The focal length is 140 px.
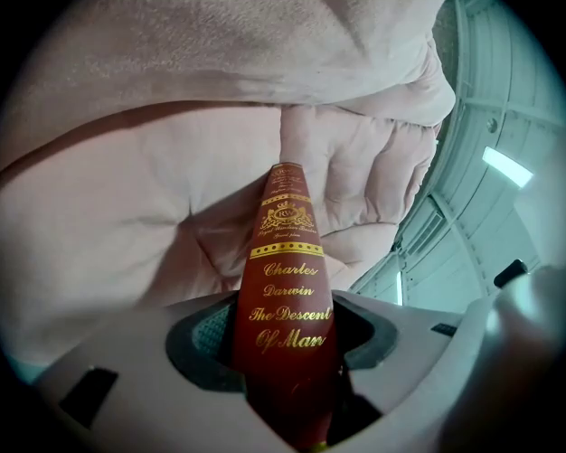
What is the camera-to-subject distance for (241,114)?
0.320 ft

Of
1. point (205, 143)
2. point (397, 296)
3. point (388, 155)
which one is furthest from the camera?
point (397, 296)

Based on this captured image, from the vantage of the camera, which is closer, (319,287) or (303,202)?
(319,287)

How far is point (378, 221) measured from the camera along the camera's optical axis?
1.454ft

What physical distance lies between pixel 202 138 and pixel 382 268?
479.4 cm

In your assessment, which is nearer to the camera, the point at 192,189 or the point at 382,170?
the point at 192,189

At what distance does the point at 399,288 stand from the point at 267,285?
3.626 meters

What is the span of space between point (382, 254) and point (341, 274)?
232 mm

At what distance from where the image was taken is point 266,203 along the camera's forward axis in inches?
5.21

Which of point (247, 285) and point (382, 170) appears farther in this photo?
point (382, 170)

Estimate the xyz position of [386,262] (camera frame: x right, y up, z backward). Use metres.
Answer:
(3.036, -1.071, -3.376)

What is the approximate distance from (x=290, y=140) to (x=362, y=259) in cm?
41.9

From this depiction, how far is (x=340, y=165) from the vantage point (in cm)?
29.6

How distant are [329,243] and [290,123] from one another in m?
0.345

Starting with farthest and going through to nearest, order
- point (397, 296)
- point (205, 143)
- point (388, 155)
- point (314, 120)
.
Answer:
point (397, 296)
point (388, 155)
point (314, 120)
point (205, 143)

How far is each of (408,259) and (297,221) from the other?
153.31 inches

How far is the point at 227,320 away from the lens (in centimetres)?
7.9

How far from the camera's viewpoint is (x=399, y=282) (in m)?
2.375

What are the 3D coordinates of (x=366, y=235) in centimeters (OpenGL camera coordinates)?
(29.2, -3.2, -43.2)

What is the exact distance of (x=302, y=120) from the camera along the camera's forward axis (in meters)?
0.190

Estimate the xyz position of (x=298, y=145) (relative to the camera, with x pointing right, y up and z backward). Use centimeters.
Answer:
(2.8, 14.4, -21.9)

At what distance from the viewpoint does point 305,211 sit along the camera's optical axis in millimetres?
123

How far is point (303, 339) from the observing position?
6.3cm
